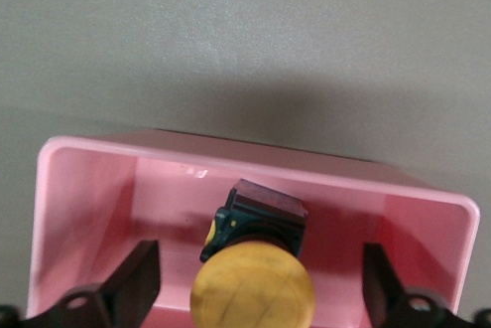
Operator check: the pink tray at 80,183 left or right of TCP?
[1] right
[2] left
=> 2
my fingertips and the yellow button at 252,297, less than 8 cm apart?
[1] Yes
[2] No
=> 1
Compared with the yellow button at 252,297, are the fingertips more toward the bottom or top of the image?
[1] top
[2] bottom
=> 1
